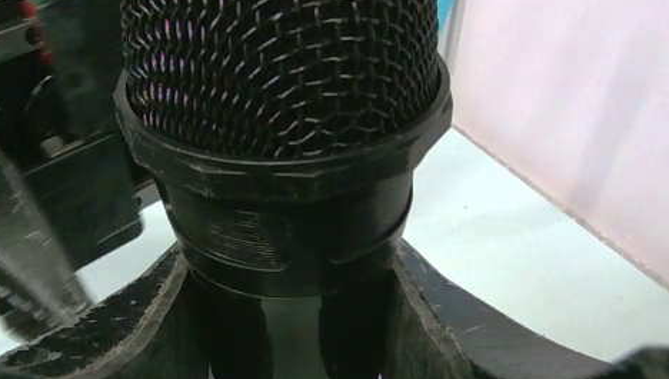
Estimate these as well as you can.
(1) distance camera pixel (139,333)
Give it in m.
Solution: approximately 0.083 metres
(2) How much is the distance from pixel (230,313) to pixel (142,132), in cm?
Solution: approximately 3.4 centimetres
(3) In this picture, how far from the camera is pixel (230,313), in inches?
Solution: approximately 3.8 inches
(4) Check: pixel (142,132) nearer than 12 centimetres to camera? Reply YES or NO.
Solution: YES
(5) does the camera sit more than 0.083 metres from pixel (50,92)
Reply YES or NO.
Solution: YES
